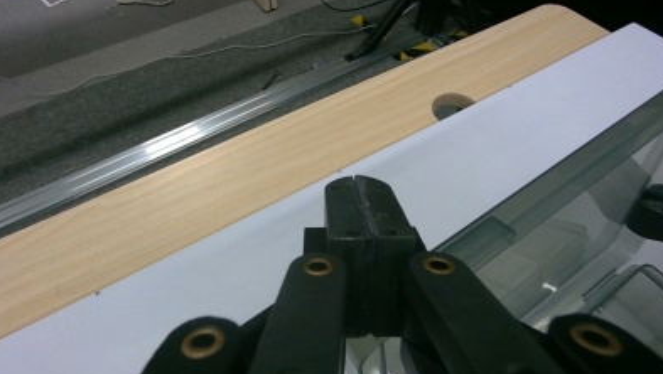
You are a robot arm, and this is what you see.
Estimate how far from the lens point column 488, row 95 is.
38.7cm
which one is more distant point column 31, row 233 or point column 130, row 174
point column 130, row 174
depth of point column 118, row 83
133.9cm
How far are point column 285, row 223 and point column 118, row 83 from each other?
136.5cm
